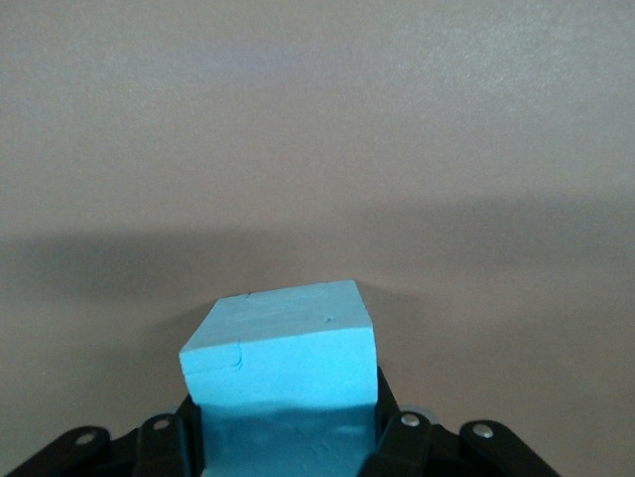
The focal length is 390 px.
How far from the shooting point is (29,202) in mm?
169

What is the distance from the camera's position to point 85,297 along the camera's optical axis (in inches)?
7.01

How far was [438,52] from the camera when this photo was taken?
0.507ft

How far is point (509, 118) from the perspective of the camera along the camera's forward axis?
0.16 m

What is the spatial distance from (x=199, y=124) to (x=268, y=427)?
120 millimetres

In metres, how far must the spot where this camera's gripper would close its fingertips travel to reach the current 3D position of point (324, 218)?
0.07

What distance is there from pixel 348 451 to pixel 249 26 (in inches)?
6.34

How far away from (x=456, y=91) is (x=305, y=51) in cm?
6.4

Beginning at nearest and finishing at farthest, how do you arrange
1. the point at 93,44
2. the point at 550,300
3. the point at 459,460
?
the point at 459,460, the point at 93,44, the point at 550,300

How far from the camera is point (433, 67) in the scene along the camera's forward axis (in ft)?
0.51

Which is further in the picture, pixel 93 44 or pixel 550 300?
pixel 550 300

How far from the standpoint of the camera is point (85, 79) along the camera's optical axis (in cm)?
15.8

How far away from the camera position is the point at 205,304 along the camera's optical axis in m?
0.18

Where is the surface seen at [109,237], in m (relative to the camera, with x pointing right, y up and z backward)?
(-0.095, 0.001, -0.172)

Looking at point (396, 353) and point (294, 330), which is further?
point (396, 353)

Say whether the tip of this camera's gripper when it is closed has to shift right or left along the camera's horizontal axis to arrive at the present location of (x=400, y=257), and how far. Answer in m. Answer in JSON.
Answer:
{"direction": "right", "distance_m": 0.047}

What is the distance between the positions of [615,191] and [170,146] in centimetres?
19.4

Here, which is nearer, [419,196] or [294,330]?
[294,330]

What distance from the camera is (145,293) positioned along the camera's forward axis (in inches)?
6.98

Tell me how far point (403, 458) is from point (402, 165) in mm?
112

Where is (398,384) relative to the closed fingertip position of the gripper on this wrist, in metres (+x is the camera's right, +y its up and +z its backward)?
(0.049, -0.010, -0.022)

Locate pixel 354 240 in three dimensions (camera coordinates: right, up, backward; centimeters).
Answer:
(1.5, 0.0, -17.1)

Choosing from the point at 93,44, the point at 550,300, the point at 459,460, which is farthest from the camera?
the point at 550,300

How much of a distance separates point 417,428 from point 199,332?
7.4 centimetres

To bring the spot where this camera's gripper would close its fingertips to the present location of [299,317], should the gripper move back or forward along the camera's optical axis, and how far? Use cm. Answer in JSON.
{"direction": "back", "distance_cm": 3.5}

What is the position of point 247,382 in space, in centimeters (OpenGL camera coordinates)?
(-2.2, -4.3, -11.5)

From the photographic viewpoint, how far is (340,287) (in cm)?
16.1
